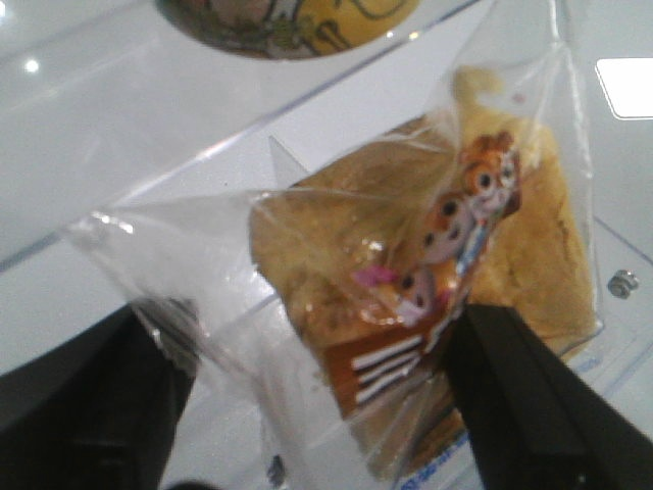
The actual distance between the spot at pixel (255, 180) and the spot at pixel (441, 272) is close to 10 inches.
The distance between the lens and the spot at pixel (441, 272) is 4 inches.
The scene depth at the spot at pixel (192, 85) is 15 inches.
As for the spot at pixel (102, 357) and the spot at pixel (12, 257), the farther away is the spot at pixel (12, 257).
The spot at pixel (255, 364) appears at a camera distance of 8 inches.
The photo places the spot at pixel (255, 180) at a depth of 13 inches.
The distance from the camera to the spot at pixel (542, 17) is 16 inches.
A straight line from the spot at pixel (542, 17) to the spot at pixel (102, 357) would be 17 inches long.
